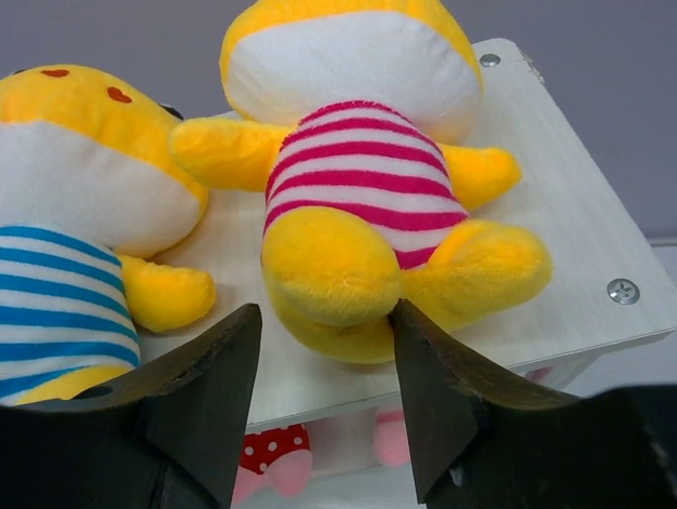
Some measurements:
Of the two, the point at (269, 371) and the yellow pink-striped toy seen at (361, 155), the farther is the point at (269, 371).
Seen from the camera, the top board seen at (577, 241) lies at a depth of 187mm.
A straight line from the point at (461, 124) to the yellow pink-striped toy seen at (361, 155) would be 68mm long.
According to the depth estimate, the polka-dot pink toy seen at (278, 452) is 373mm from the camera.
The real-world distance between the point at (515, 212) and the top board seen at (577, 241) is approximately 29mm.
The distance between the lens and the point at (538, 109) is 229mm.
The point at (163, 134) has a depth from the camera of 200mm.
